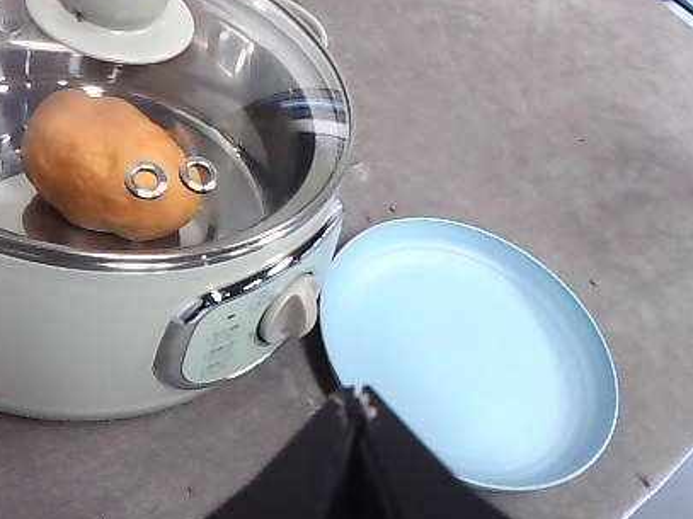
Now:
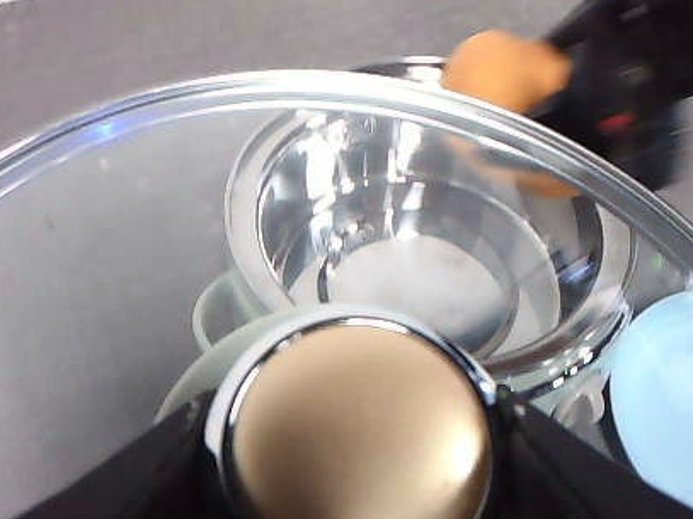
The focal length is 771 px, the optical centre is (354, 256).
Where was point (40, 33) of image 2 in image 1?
out of view
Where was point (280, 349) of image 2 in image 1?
moved
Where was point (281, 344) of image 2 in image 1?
moved
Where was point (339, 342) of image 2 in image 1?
moved
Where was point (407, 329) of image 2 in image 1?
moved
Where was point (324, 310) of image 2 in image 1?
moved
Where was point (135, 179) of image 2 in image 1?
out of view
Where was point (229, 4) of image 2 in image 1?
out of view
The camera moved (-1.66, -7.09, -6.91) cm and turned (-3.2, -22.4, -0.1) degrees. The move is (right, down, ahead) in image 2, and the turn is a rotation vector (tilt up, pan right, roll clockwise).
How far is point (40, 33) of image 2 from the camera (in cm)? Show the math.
Same point in image 1: out of view, so can't triangulate
Estimated depth ≈ 74.8 cm
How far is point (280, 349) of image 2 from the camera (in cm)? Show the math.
Same point in image 1: it moved, so can't triangulate
Estimated depth ≈ 11.3 cm
